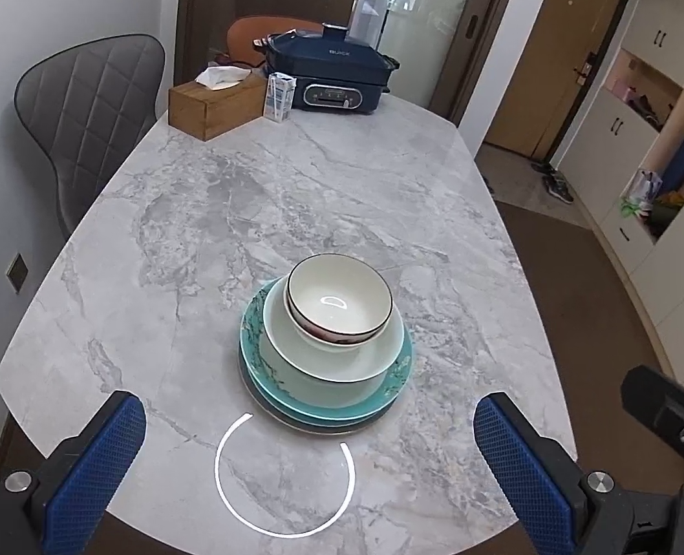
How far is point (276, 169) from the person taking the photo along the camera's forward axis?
0.721m

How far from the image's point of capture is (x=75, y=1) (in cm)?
76.7

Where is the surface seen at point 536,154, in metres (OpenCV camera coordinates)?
(1.867, -1.164, 3.366)

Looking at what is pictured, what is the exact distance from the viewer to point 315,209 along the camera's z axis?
665mm

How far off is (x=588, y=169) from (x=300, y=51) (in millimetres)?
3179

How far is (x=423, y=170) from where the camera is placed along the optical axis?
894 millimetres

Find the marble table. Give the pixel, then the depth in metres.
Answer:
(297,190), 0.691 metres

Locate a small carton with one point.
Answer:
[279, 97]

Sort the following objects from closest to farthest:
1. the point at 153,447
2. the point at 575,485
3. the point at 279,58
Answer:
the point at 575,485 → the point at 153,447 → the point at 279,58

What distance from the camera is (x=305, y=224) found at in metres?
0.629

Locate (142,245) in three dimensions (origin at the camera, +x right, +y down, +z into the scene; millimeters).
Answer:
(-273, -45, 501)

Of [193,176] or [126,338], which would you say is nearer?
[126,338]

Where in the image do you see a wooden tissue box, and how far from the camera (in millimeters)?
(219, 106), 710 millimeters

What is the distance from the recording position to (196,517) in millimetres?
296

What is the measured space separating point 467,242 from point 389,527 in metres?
0.537

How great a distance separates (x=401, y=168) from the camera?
0.869 meters

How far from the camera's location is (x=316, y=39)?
0.880 m

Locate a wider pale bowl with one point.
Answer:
(330, 362)

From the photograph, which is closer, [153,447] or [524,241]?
[153,447]

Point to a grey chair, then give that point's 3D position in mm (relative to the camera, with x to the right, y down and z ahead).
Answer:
[89,106], at (-613, -430, 778)

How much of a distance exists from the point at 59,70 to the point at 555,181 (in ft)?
11.899

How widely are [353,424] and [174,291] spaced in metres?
0.270

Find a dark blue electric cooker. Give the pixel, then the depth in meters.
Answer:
(330, 73), 0.878 meters
